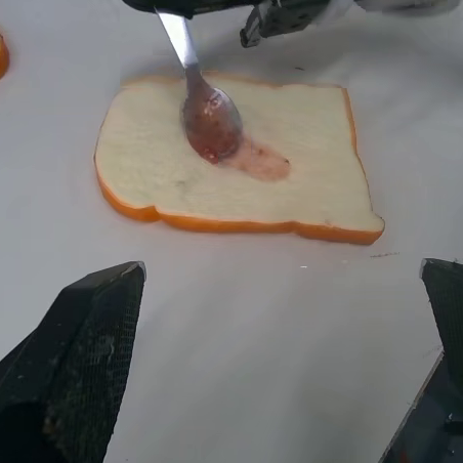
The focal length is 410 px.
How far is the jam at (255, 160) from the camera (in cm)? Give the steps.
Real span ≈ 2.8 cm
Edges: (238, 151), (284, 177)
Span in pixels = √((284 - 238)² + (177 - 151)²) = 53 px
Distance = focal length · real span / span in pixels = 410 · 2.8 / 53 = 21.7 cm
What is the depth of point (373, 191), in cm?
21.6
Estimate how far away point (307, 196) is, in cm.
19.6
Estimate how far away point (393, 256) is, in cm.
19.2
